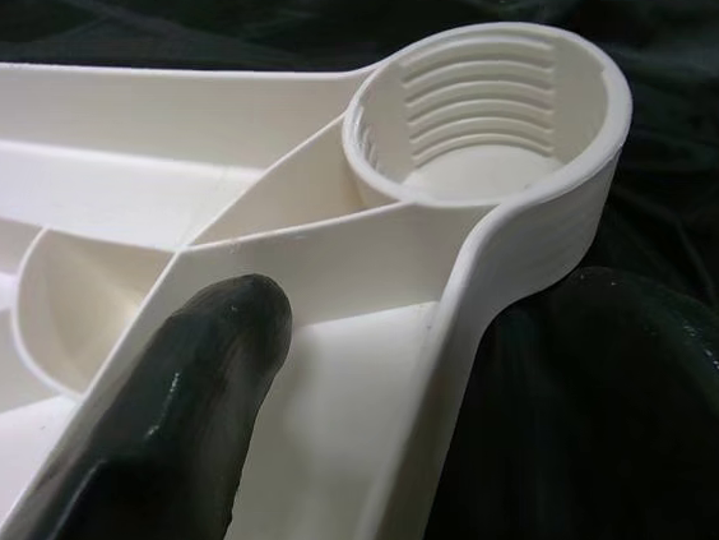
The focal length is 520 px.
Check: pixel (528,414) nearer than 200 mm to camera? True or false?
true

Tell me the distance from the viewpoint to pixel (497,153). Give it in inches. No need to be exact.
5 in

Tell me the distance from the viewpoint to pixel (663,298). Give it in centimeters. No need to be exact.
7 cm

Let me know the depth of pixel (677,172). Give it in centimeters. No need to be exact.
11 cm

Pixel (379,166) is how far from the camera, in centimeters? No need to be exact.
13 cm

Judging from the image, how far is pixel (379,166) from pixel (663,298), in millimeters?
75 mm

